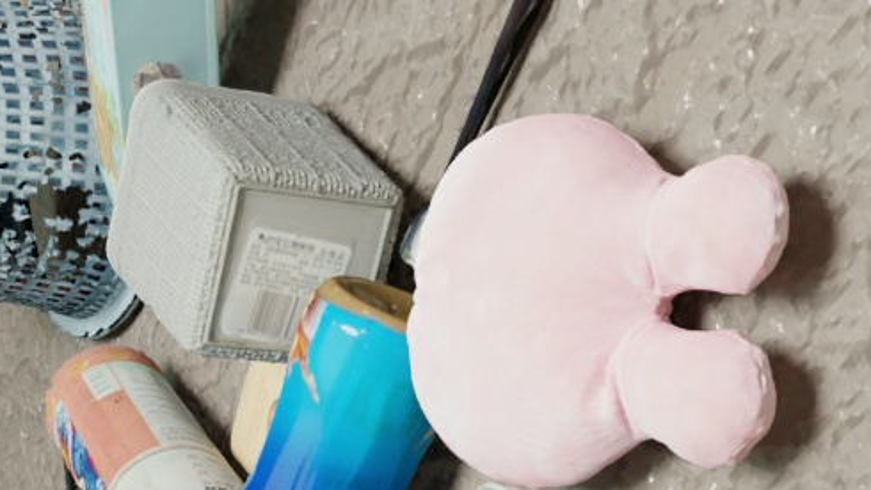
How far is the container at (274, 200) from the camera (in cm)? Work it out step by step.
Edges: (110, 219), (401, 217)
Real size ~ 11.9 cm
Size in pixels = sqrt((401 - 110)**2 + (219 - 217)**2) = 291 px
Focal length ~ 1630 px
Distance = focal length * real size / size in pixels = 1630 * 11.9 / 291 = 66.7 cm
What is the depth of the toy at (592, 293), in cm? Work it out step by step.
Edges: (412, 257), (782, 257)
Real size ~ 11.5 cm
Size in pixels = 782 - 412 = 370 px
Distance = focal length * real size / size in pixels = 1630 * 11.5 / 370 = 50.7 cm
